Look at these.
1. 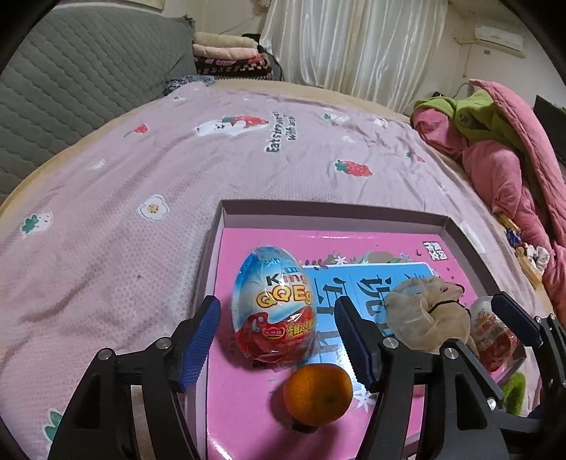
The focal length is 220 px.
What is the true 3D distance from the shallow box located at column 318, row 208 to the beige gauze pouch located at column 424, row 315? approx 145 mm
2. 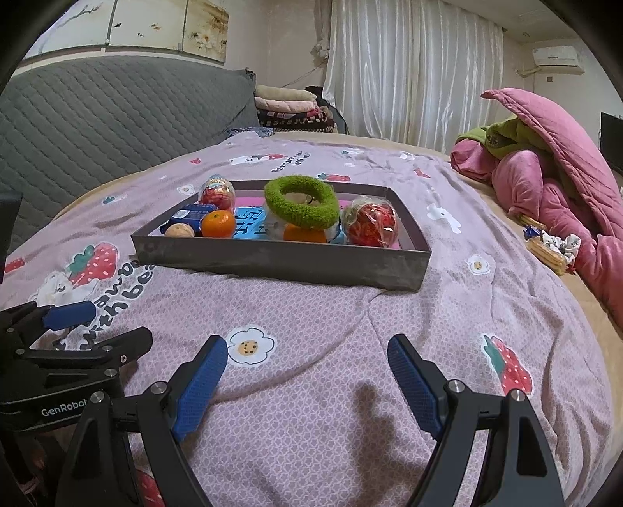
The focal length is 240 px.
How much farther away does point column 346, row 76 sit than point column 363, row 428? Point column 346, row 76 sits 1849 mm further back.
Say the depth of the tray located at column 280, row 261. Its depth is about 198 mm.
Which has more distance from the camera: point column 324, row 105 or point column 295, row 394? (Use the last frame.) Point column 324, row 105 is farther.
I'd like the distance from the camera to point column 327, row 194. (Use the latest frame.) Around 224 mm.
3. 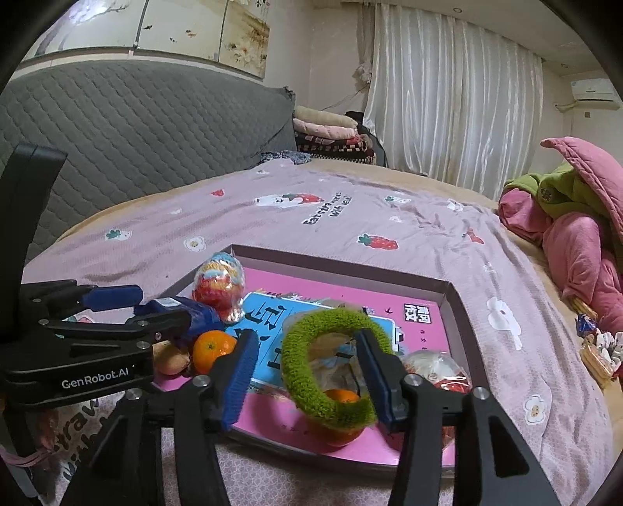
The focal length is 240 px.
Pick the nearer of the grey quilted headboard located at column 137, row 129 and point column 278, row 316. Should be point column 278, row 316.
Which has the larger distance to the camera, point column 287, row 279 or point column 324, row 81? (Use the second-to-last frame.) Point column 324, row 81 is deeper.
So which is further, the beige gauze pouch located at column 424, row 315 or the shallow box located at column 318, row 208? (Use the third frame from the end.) The shallow box is farther.
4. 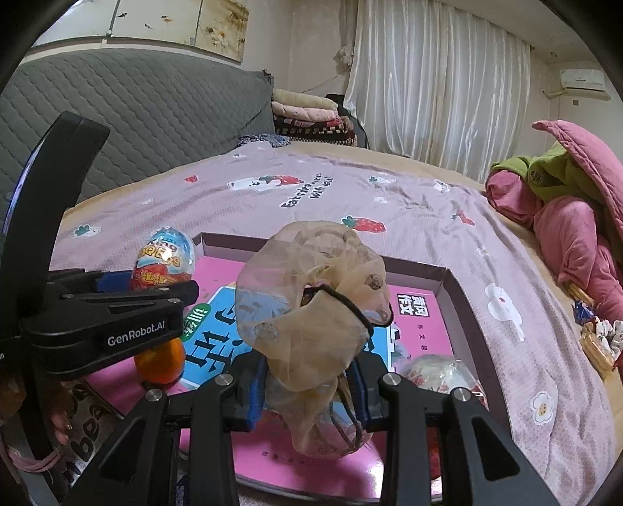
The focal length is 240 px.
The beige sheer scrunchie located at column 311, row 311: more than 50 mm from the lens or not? Yes
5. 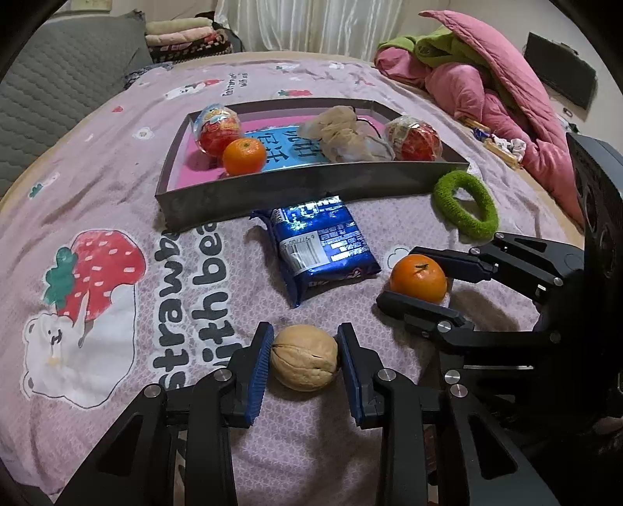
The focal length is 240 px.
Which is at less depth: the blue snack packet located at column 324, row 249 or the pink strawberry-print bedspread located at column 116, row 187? The blue snack packet, by the look of it.
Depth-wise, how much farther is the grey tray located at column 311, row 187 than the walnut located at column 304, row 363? It's 79 mm deeper.
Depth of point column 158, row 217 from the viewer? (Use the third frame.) Estimated at 463 mm.
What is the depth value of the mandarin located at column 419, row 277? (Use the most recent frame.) It's roughly 128 mm from the lens.
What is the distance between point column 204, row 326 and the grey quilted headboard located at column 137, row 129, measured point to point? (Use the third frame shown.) roughly 799 mm
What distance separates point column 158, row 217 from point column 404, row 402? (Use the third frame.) Around 575 mm, point to point.
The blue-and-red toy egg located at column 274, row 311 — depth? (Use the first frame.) Looks like 108 mm.
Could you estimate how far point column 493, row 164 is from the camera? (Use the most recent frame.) The camera is 306 mm from point column 493, row 164.
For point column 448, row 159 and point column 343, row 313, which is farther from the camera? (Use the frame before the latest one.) Point column 448, row 159 is deeper.
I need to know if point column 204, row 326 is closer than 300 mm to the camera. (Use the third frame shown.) Yes
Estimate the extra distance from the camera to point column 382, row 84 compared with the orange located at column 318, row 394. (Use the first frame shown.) Around 1873 mm, I think.
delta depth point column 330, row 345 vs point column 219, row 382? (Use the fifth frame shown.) I'd say 31 mm.
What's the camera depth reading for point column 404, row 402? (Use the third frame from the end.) Close to 67 mm.
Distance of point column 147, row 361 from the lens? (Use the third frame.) Roughly 87 mm.
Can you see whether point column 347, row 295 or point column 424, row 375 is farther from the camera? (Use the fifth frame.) Point column 347, row 295, by depth.
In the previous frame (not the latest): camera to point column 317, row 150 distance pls Roughly 1081 mm from the viewpoint.
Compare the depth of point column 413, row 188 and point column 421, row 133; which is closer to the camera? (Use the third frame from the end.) Point column 413, row 188 is in front.
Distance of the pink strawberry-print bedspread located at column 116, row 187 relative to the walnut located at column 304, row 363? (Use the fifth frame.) It's about 276 mm.
